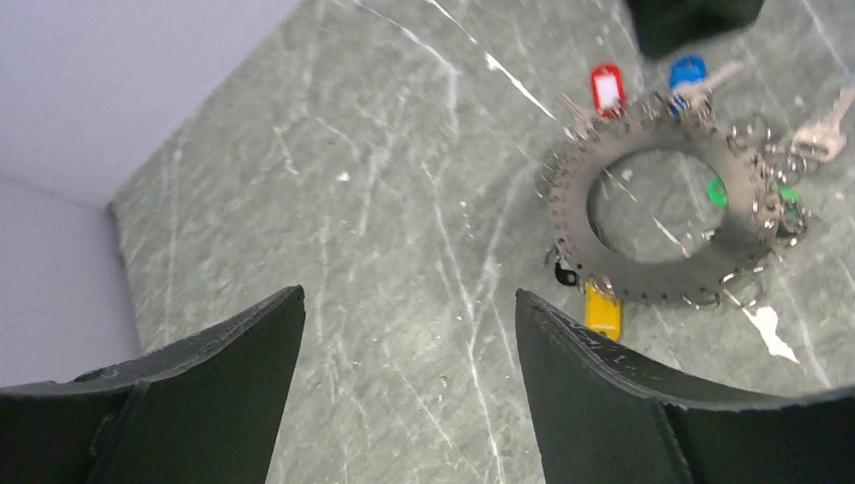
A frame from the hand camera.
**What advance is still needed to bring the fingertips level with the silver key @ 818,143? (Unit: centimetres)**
14.1 centimetres

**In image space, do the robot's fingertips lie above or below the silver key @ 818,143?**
Below

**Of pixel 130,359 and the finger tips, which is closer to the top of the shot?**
The finger tips

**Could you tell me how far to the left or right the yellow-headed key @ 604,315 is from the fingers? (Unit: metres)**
0.125 metres to the right

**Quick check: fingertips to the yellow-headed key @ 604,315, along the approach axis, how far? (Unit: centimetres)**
6.8 centimetres

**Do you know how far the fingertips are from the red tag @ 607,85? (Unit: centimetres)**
27.9 centimetres

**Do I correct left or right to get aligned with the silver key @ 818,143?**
Right

